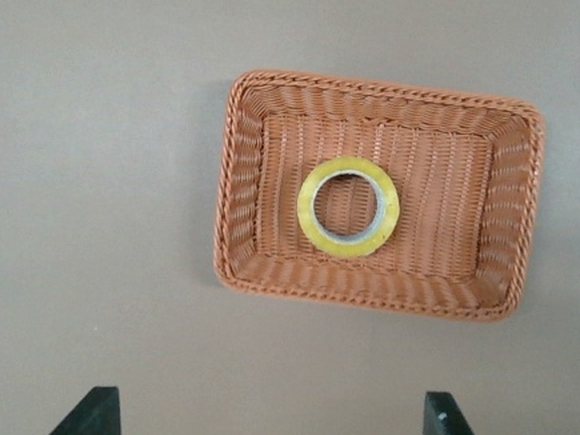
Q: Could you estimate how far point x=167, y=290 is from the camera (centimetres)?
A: approx. 64.5 centimeters
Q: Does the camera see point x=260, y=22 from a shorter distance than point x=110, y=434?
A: no
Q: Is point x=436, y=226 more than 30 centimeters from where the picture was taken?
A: yes
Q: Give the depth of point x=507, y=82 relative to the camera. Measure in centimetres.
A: approx. 60.0 centimeters
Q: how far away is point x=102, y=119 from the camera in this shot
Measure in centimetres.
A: approx. 63.2 centimeters
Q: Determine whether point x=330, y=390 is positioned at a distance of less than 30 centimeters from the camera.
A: no
